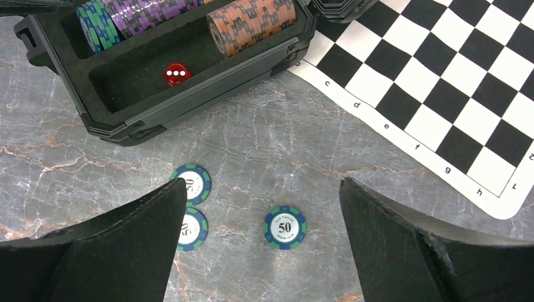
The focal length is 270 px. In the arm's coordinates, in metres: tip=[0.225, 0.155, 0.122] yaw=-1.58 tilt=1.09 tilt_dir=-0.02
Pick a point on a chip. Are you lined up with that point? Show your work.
Chip: pixel (284, 223)
Spot straight below the gripper: (262, 192)
Error right in the picture: about 0.020 m
Error up in the picture: about -0.028 m
Picture right, in the arm's axes = (cos(yaw), sin(yaw)) = (cos(-1.58), sin(-1.58)) = (-0.009, -1.000)
Picture up, in the arm's axes = (-sin(yaw), cos(yaw)) = (1.000, -0.009)
Move = error right * picture right + error up * picture up = 0.020 * (-0.009, -1.000) + (-0.028) * (1.000, -0.009) = (-0.028, -0.020) m
New position = tip + move = (0.225, 0.155) + (-0.028, -0.020) = (0.197, 0.135) m
Length of the move = sqrt((-0.028)^2 + (-0.020)^2) = 0.034 m
Lined up (within 0.02 m)? 0.034 >= 0.02, so no
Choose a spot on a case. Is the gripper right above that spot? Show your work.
Case: pixel (130, 106)
Spot straight below the gripper: (262, 192)
Error right in the picture: about -0.103 m
Error up in the picture: about 0.063 m
Picture right, in the arm's axes = (cos(yaw), sin(yaw)) = (cos(-1.58), sin(-1.58)) = (-0.009, -1.000)
Picture up, in the arm's axes = (-sin(yaw), cos(yaw)) = (1.000, -0.009)
Move = error right * picture right + error up * picture up = -0.103 * (-0.009, -1.000) + 0.063 * (1.000, -0.009) = (0.064, 0.102) m
New position = tip + move = (0.225, 0.155) + (0.064, 0.102) = (0.289, 0.257) m
Length of the move = sqrt(0.064^2 + 0.102^2) = 0.120 m
Lined up (within 0.02 m)? 0.120 >= 0.02, so no
